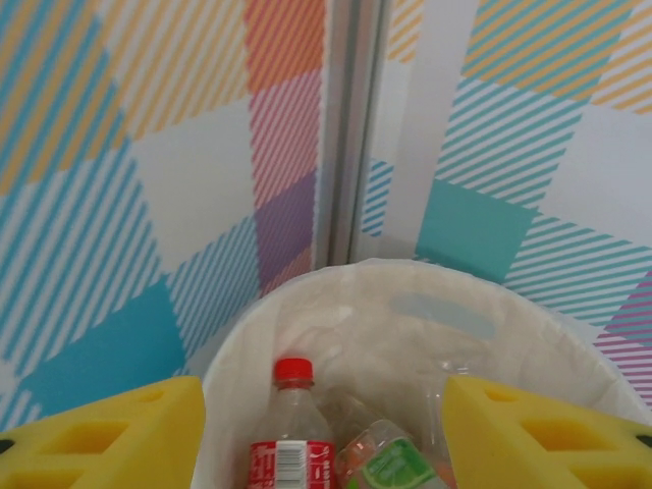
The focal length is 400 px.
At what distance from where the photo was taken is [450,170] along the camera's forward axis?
1.117ft

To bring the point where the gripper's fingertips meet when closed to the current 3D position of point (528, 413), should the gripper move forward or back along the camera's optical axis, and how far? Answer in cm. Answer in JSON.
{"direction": "back", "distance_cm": 2.2}

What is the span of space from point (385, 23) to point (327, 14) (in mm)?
47

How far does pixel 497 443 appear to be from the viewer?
0.219ft

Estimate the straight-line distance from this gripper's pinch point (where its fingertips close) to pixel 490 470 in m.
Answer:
0.037

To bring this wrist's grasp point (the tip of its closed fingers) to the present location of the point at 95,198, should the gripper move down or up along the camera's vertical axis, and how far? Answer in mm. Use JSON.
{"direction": "up", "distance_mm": 57}

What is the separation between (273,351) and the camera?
11.84 inches

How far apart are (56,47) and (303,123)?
0.190m

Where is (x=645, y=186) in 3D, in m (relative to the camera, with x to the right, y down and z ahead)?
(0.223, -0.040, 0.271)

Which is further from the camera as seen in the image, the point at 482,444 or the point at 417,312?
the point at 417,312

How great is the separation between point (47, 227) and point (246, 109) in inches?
5.23

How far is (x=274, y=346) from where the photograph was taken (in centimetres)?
29.8

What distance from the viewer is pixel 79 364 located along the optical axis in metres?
0.212

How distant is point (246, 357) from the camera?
0.889 ft

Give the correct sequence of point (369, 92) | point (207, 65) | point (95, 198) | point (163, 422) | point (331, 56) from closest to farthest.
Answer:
point (163, 422), point (95, 198), point (207, 65), point (331, 56), point (369, 92)

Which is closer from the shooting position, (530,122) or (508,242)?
(530,122)

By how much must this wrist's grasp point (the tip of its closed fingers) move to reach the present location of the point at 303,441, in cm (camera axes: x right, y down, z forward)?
(-1.2, 9.8, 17.8)

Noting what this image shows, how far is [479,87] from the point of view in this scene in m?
0.295

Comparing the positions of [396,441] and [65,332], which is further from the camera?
[396,441]

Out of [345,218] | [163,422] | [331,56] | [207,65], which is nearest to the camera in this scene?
[163,422]

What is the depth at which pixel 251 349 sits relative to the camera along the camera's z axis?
274 mm

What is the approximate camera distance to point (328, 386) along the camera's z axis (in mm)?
379

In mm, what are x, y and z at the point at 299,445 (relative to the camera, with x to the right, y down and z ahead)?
(-14, 135, 268)

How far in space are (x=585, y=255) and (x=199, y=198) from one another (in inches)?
11.68

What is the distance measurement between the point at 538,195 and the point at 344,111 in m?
0.168

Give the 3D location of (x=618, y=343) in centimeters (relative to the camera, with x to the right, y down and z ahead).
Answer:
(25.6, 8.4, 33.9)

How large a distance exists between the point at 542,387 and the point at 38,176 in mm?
338
